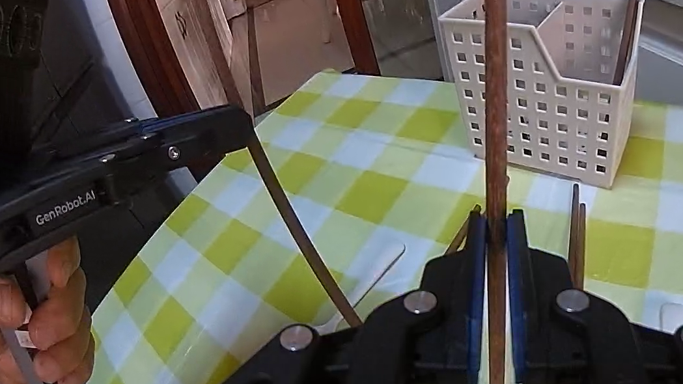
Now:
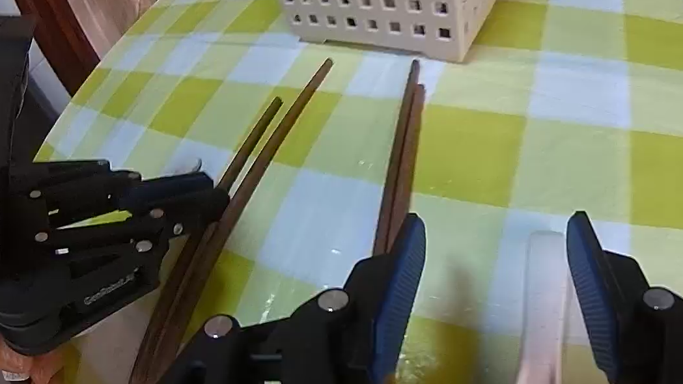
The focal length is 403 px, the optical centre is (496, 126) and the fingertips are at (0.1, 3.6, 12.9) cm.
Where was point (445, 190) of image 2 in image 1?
[606, 277]
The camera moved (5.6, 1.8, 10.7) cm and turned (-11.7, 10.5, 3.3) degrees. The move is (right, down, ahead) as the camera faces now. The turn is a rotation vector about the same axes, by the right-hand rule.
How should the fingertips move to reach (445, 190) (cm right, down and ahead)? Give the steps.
Match in image 1: (606, 277)
Lens distortion: too large to triangulate
Depth by eye ≈ 18.8 cm
Right of the camera = (x - centre x) × depth / focal length = (445 - 496) × 18.8 / 403 = -2.4 cm
Down from the camera = (y - centre y) × depth / focal length = (190 - 126) × 18.8 / 403 = 3.0 cm
From the fingertips = (right, down, depth) - fingertips = (-2.4, 3.0, 18.8) - (0.1, 3.6, 12.9) = (-2.5, -0.6, 5.9) cm
Would the fingertips close on that exact spot? no
